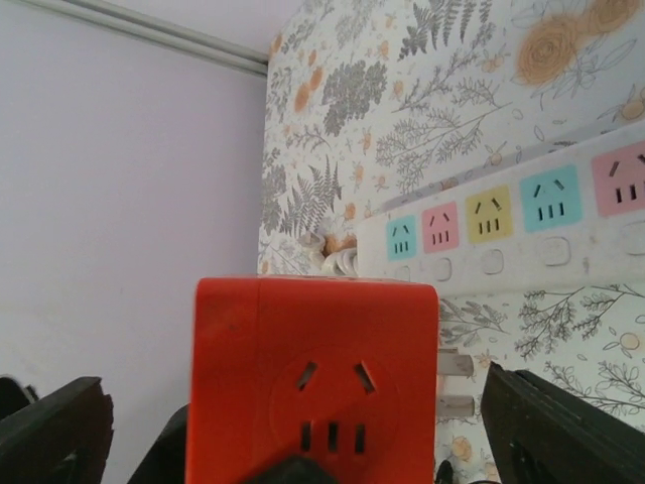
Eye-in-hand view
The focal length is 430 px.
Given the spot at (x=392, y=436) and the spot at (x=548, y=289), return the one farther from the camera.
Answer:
the spot at (x=548, y=289)
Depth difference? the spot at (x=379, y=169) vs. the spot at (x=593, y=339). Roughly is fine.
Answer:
roughly 0.19 metres
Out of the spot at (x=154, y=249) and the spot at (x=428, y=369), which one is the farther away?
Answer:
the spot at (x=154, y=249)
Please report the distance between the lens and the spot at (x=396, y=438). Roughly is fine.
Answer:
roughly 0.10 metres
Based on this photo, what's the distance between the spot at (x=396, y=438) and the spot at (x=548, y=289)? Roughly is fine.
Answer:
roughly 0.22 metres
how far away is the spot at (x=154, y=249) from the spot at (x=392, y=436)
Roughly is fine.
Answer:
roughly 0.61 metres
